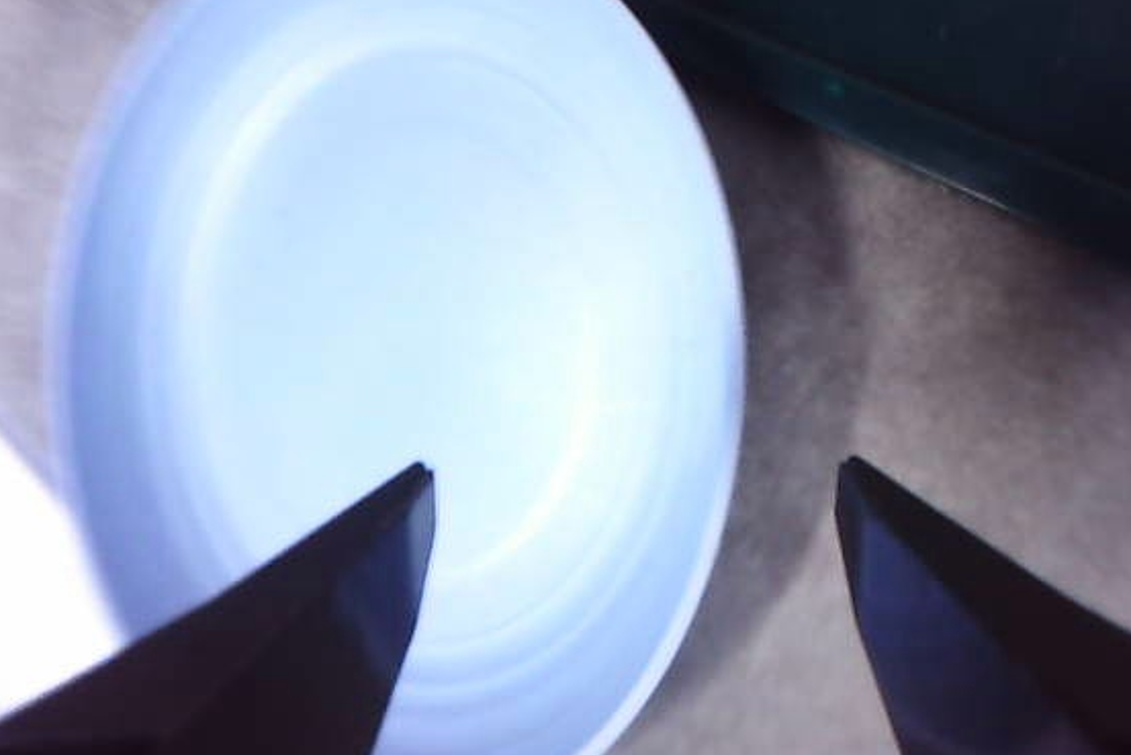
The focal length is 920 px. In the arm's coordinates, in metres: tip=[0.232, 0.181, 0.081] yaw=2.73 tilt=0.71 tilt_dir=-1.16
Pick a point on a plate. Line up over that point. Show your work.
Plate: pixel (373, 312)
Going straight down, the gripper lands at: (801, 450)
Gap right in the image ≈ -0.109 m
Gap up in the image ≈ 0.027 m
Image right, in the arm's axes = (cos(yaw), sin(yaw)) = (cos(2.73), sin(2.73)) = (-0.916, 0.400)
Image up, in the arm's axes = (-sin(yaw), cos(yaw)) = (-0.400, -0.916)
Move = gap right × image right + gap up × image up = -0.109 × (-0.916, 0.400) + 0.027 × (-0.400, -0.916) = (0.089, -0.068) m
New position = tip + move = (0.232, 0.181) + (0.089, -0.068) = (0.321, 0.113) m
Distance to move = √(0.089² + (-0.068)²) = 0.112 m
Lined up before moving (within 0.02 m)? 0.112 ≥ 0.02, so no
